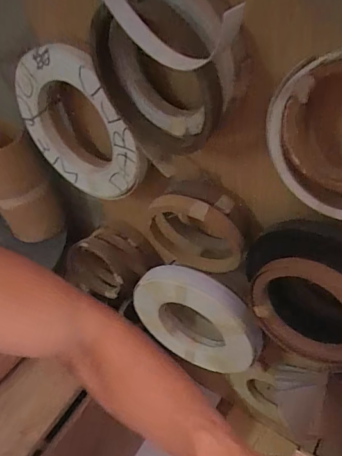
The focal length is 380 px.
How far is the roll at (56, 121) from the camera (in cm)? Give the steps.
Edge pixels: (34, 48), (118, 198)
Physical span ≈ 29.3 cm
Span in pixels = √((118 − 34)² + (198 − 48)²) = 172 px
Distance = focal length × physical span / span in pixels = 380 × 29.3 / 172 = 64.7 cm
